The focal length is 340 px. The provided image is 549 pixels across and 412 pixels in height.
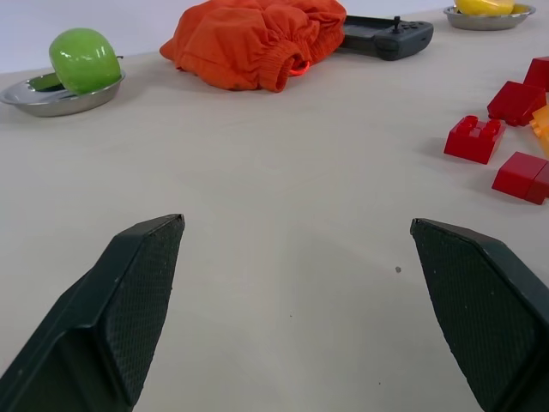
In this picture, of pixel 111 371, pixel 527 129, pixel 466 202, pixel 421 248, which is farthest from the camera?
pixel 527 129

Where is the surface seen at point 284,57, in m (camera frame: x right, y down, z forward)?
(0.011, -0.172, 0.386)

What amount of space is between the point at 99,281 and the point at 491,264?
0.08 meters

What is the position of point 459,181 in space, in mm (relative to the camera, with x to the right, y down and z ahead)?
(131, -18, 239)

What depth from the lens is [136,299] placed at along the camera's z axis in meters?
0.07

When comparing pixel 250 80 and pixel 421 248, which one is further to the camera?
pixel 250 80

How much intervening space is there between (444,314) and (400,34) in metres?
0.48

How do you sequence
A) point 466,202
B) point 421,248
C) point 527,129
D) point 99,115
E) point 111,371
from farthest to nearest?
point 99,115 > point 527,129 > point 466,202 > point 421,248 > point 111,371

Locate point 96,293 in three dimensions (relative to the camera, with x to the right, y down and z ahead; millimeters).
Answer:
(-32, 15, 61)

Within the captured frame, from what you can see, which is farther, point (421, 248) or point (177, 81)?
point (177, 81)

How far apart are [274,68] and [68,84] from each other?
255 millimetres

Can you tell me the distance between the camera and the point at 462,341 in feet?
0.25

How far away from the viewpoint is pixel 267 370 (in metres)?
0.14

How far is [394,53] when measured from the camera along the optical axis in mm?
469

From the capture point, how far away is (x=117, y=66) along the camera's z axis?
424mm

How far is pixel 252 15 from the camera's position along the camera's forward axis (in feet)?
1.30

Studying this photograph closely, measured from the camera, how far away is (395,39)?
0.46m

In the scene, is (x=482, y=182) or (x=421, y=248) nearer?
(x=421, y=248)

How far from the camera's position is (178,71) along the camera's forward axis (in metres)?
0.51

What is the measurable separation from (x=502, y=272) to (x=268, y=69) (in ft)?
1.23

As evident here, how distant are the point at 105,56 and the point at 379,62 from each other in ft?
1.19

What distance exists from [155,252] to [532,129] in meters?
0.34

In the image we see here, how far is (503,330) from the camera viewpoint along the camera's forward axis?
0.06 m
